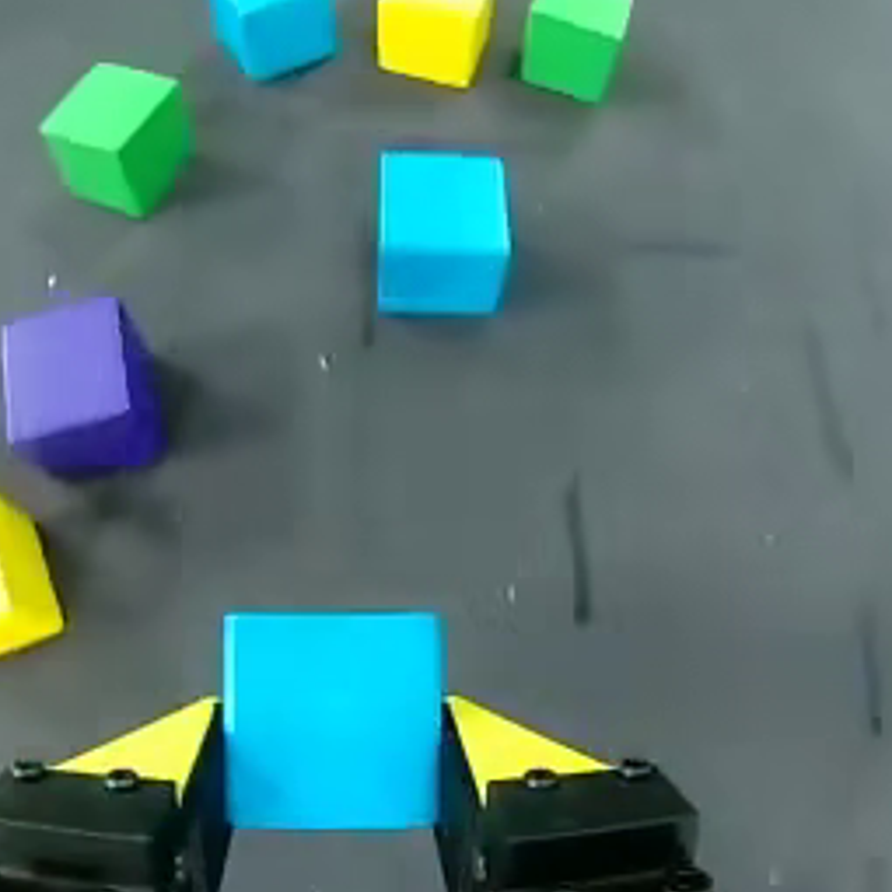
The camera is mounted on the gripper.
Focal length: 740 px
If the green cube at 120,141 is the target, which direction of camera turn would correct the aim, right or left?
left
Would pushing the green cube at 120,141 toward the blue cube at 330,701 send it rightward in this image?
yes
Pulling the purple cube at 75,362 toward the side edge of the photo it's closest to: right or left?
left
On the horizontal interval spanning the centers of the purple cube at 75,362 and the yellow cube at 432,12, which end, right or left, is the yellow cube at 432,12 at?
right
Suppose a lens blur is added that grows stronger with distance from the camera. Which of the yellow cube at 432,12 or the blue cube at 330,701 would be less blurred?
the blue cube
If the photo were read like a map with north at the top, which of the blue cube at 330,701 or the yellow cube at 432,12 would be further north?
the yellow cube
